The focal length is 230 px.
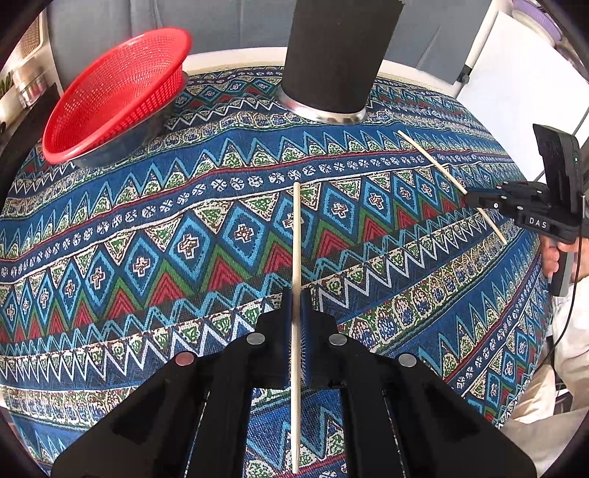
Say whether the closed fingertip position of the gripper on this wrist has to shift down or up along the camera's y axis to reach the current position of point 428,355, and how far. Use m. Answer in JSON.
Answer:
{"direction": "down", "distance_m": 0.046}

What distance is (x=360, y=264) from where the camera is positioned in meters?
0.148

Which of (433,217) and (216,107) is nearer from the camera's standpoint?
(433,217)

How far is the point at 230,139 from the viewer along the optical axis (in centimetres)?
18.3

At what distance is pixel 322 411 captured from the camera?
3.95 inches

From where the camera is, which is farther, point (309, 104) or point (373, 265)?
point (309, 104)

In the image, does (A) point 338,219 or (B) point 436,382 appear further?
(A) point 338,219

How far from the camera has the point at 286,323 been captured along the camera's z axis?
0.090 meters

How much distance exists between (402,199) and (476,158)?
0.846 ft

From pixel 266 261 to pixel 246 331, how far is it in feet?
0.146

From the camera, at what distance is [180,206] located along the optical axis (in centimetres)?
14.6

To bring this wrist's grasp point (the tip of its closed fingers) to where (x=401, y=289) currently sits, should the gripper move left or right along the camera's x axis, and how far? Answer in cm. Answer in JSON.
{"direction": "right", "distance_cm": 7.6}

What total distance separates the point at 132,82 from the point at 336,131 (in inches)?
10.20

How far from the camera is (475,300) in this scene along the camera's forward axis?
149 millimetres

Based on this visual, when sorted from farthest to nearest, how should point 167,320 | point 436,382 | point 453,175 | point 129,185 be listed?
point 453,175 > point 129,185 > point 167,320 > point 436,382

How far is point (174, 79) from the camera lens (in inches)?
5.14

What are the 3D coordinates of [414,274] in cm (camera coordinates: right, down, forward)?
(9.1, 2.6, 15.1)

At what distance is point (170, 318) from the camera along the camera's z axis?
11.1 centimetres

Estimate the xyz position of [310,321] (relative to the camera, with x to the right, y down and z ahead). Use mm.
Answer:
(7, 34, 90)

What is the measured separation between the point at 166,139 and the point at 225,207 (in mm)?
110

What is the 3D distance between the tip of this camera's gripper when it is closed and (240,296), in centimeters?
3.1

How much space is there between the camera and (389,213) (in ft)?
0.571

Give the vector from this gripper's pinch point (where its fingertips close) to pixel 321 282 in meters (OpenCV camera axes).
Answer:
(0.017, -0.008, 0.008)

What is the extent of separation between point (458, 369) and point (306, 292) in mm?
141

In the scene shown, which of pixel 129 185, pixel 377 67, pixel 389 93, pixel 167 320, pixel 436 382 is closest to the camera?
pixel 436 382

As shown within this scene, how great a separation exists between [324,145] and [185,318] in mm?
184

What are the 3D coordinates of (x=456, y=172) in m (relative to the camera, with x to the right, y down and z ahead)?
(0.215, -0.089, 0.232)
